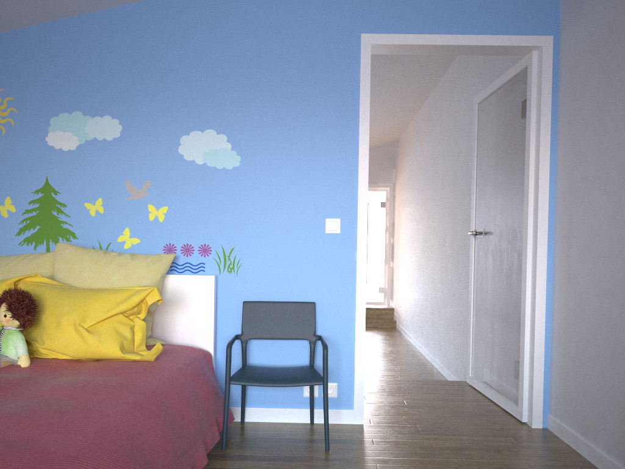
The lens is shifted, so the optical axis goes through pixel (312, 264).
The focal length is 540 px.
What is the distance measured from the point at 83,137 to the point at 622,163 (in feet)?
8.76

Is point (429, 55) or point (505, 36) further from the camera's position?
point (429, 55)

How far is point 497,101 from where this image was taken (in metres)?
3.49

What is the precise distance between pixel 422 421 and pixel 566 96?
191 cm

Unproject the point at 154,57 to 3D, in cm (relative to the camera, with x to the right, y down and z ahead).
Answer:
(-86, -113, 295)

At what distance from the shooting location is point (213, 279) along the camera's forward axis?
9.49 ft

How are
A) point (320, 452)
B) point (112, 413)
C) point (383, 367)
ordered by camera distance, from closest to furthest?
point (112, 413) → point (320, 452) → point (383, 367)

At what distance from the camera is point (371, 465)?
2.41 m

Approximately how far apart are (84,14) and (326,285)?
1986mm

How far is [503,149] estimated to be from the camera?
133 inches

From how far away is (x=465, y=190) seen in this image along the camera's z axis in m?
4.78

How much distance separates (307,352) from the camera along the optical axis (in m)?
2.98

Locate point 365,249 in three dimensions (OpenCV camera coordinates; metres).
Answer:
(0.29, -0.08, 2.95)

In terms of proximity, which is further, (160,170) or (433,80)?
(433,80)

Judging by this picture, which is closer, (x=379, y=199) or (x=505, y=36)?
(x=505, y=36)

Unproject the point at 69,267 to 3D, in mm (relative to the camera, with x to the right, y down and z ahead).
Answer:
(-1189, 14, 2649)

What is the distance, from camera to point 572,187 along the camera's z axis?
274cm

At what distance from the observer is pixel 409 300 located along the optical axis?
25.2 ft

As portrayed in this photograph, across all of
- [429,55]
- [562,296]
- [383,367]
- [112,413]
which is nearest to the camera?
[112,413]

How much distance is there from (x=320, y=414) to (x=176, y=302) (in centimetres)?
99

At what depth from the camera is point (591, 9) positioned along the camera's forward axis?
2577mm

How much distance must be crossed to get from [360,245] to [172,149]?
3.80 feet

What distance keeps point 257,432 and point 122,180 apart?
1543 mm
